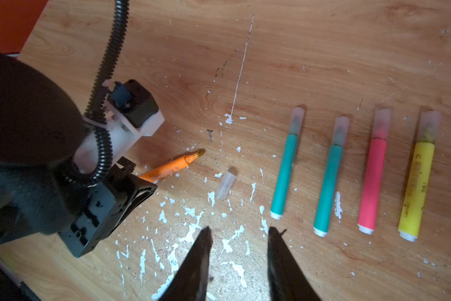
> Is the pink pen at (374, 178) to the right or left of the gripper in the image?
Right.
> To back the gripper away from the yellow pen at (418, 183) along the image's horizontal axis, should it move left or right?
Left.
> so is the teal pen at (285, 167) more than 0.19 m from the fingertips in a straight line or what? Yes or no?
No.
